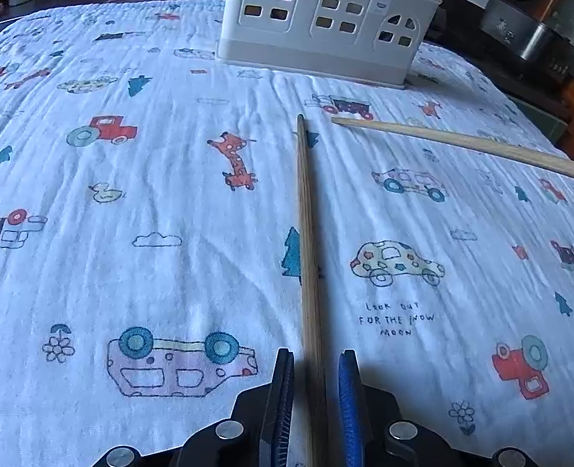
In this image, the depth of the surface at (527, 286) is roughly 0.181 m.
Out of the surface at (157, 138) and the surface at (144, 266), the one further from the camera is the surface at (157, 138).
Between the surface at (15, 234) and the surface at (525, 96), the one more in the foreground is the surface at (15, 234).
In camera coordinates, the surface at (380, 35) has a depth of 0.290 m.
From the look of it, the surface at (318, 110) is 0.255 m from the camera.
The straight-line distance between the surface at (527, 286) and the surface at (157, 138) is 0.240 m.
